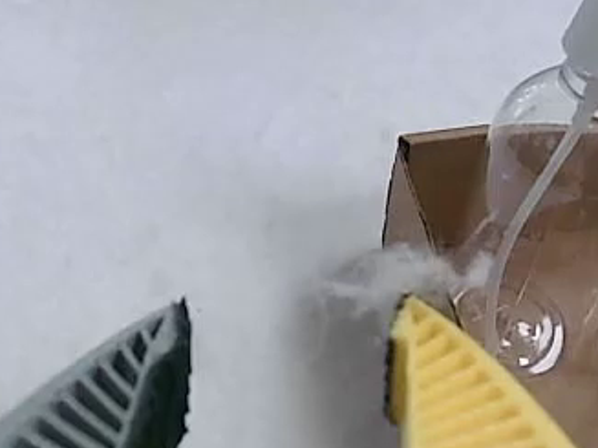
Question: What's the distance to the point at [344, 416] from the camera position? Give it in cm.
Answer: About 24.6 cm

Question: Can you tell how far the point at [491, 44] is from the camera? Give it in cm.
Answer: About 35.6 cm

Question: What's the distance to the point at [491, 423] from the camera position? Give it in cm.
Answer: About 11.2 cm

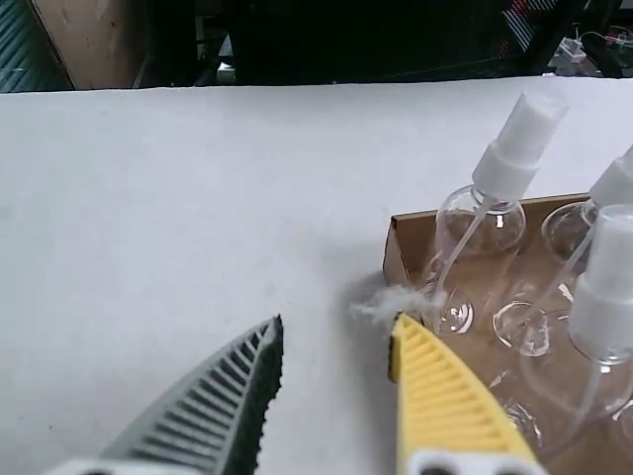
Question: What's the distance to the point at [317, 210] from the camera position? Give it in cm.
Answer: About 33.7 cm

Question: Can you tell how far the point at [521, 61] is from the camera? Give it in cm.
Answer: About 61.5 cm

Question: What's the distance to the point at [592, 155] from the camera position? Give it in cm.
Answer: About 36.3 cm

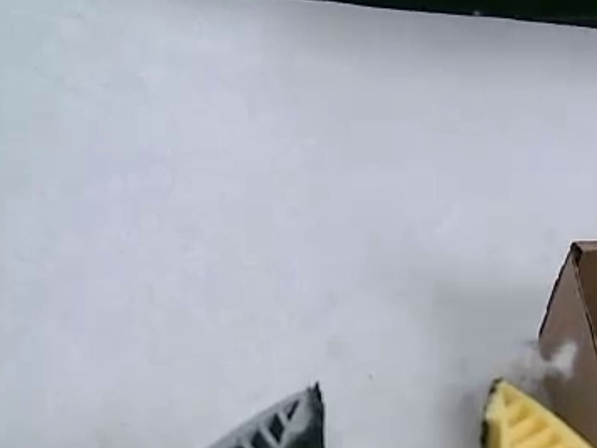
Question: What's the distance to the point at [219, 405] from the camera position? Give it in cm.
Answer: About 25.7 cm

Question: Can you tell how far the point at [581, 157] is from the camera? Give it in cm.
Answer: About 34.4 cm

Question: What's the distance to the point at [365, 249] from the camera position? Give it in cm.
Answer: About 30.8 cm

